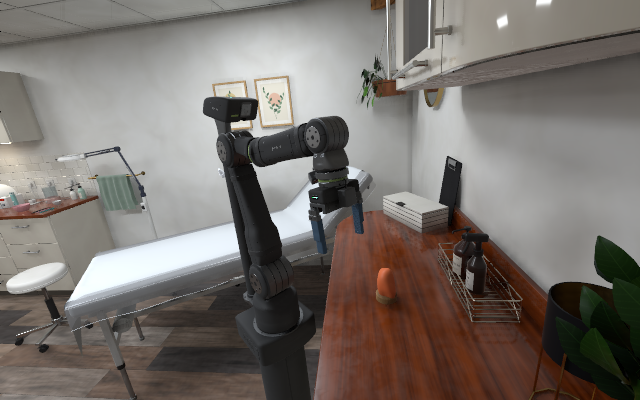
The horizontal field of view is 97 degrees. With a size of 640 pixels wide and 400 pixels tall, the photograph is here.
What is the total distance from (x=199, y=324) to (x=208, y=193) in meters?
1.21

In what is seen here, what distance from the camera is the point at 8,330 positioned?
7.831 ft

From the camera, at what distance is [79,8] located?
78.85 inches

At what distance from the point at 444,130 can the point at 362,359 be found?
1.29 meters

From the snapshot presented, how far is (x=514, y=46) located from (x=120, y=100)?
3183mm

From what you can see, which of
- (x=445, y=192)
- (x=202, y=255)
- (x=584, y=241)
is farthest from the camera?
(x=202, y=255)

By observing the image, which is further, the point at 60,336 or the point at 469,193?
the point at 60,336

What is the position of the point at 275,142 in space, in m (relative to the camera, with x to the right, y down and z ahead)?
(-0.104, -0.135, 0.667)

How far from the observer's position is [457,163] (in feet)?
4.53

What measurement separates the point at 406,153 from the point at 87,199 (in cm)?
314.1

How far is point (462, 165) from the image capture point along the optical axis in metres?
1.33

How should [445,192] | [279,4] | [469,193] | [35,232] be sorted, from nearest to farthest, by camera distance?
[469,193] → [445,192] → [279,4] → [35,232]

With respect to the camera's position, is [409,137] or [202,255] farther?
[409,137]

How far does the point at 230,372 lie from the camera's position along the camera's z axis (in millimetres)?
1797

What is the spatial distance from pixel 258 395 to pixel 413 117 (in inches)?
88.70

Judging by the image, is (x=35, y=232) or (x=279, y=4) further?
(x=35, y=232)

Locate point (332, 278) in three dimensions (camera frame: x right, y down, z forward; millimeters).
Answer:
(48, 298, 1083)

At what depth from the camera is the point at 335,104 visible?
244.4cm

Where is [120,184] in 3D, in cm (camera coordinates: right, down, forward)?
(-196.2, -15.2, 280.2)

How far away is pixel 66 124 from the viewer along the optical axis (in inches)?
109.23

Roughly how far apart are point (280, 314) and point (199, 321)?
1721 millimetres

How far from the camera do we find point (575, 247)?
0.66 m

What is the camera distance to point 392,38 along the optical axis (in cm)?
224.5
